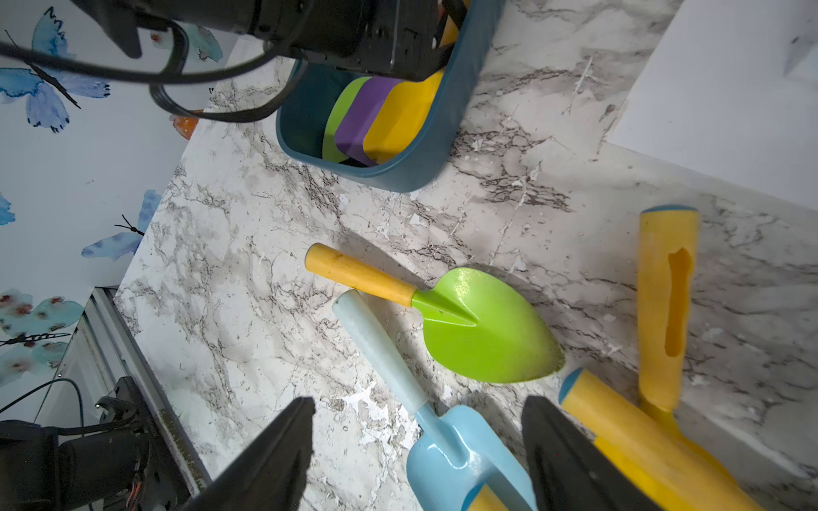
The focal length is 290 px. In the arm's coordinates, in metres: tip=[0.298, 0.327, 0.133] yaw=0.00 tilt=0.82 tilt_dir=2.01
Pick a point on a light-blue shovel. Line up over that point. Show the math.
Light-blue shovel: pixel (381, 349)
Going straight down, the gripper lands at: (482, 375)
Error right in the image ~ -0.073 m
Error up in the image ~ 0.014 m
Image right, in the arm's axes = (cos(yaw), sin(yaw)) = (cos(0.00), sin(0.00)) = (1.000, 0.000)
Image up, in the arm's axes = (-sin(yaw), cos(yaw)) = (0.000, 1.000)
Move = error right * image right + error up * image up = -0.073 * (1.000, 0.000) + 0.014 * (0.000, 1.000) = (-0.073, 0.014) m
New position = tip + move = (0.298, 0.327) + (-0.073, 0.014) = (0.225, 0.341) m
Length of the move = sqrt((-0.073)**2 + 0.014**2) = 0.074 m
Lined up before moving (within 0.02 m)? 0.074 >= 0.02, so no
